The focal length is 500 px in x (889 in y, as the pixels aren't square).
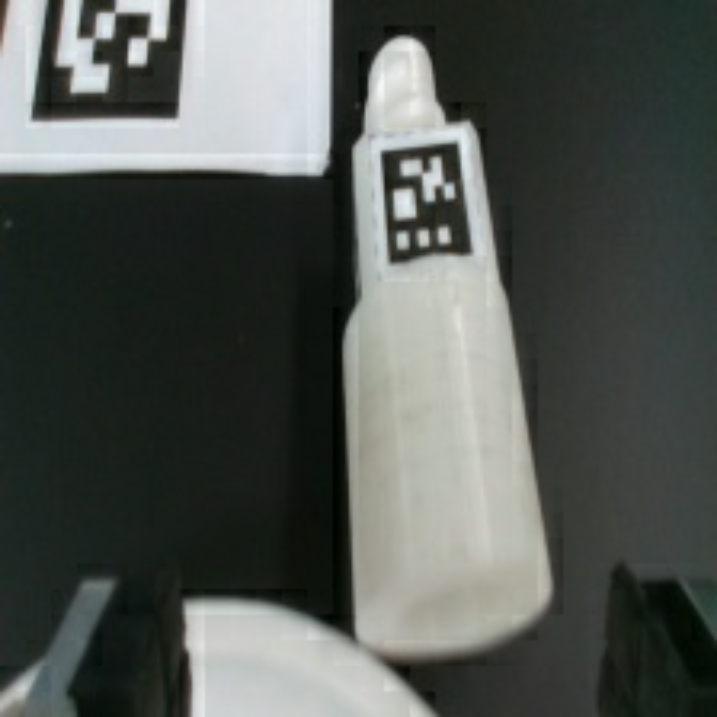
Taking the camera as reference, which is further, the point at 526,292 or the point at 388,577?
the point at 526,292

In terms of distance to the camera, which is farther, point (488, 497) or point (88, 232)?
point (88, 232)

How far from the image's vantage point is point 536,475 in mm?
145

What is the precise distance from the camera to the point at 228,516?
0.141 m

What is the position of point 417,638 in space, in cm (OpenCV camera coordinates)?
(1.2, 3.7, 11.6)

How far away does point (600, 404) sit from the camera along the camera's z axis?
150 millimetres

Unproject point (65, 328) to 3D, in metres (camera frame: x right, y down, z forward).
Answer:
(-0.088, -0.004, 0.151)

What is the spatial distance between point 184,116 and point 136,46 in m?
0.023

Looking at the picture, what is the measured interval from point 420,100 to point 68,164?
111 mm

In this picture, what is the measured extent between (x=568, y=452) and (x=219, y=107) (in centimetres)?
12.5

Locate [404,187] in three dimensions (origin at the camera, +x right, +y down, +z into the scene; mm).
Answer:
(10, -23, 124)

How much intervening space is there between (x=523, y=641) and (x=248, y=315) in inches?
3.70

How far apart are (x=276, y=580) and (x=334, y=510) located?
0.019 m

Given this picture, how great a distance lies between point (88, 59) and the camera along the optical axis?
168mm

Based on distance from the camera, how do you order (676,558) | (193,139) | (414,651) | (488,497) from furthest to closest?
(193,139), (676,558), (414,651), (488,497)

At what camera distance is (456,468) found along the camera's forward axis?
0.100 m

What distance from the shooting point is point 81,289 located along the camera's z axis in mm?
153

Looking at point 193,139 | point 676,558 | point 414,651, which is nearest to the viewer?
point 414,651

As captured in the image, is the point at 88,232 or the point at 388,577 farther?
the point at 88,232

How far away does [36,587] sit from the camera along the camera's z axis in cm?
13.6

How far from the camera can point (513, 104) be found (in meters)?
0.169

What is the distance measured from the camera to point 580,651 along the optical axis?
136 mm

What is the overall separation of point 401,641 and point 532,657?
42 mm
